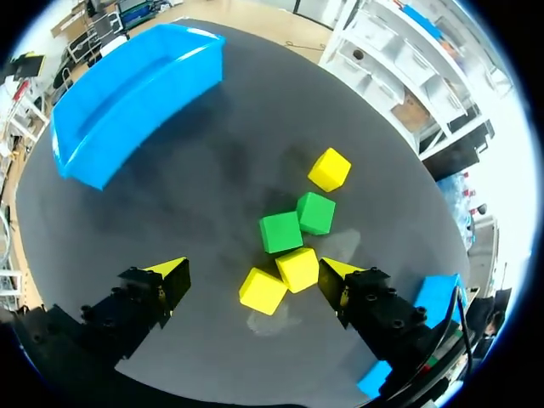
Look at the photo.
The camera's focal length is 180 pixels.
Not the pixel distance, the real one: how far is the point at (x=298, y=342) from the point at (x=192, y=215)? Answer in a sentence.
As the crow flies, the point at (x=298, y=342) to the point at (x=192, y=215) is 17.7 centimetres.
Would you say the point at (x=150, y=269) or the point at (x=192, y=215) is farther from the camera? Answer in a sentence.
Given the point at (x=150, y=269) and the point at (x=192, y=215), the farther one from the lens is the point at (x=192, y=215).
The point at (x=218, y=205) — depth? Answer in a sentence.
The z-distance from the camera to the point at (x=218, y=205) is 17.0 centimetres.
Depth to the point at (x=234, y=144), please. Answer in a sentence.
The depth at the point at (x=234, y=144) is 18.8 centimetres.
Tell me if the point at (x=314, y=145) is nearer to the camera than 47 centimetres.
yes
What's the depth to the point at (x=167, y=69)? Answer in a sentence.
Looking through the camera, the point at (x=167, y=69) is about 12.3 centimetres away.
Depth estimate for the point at (x=298, y=342), please. Answer in a sentence.
Seen from the camera, the point at (x=298, y=342) lies at a depth of 14.4 centimetres.
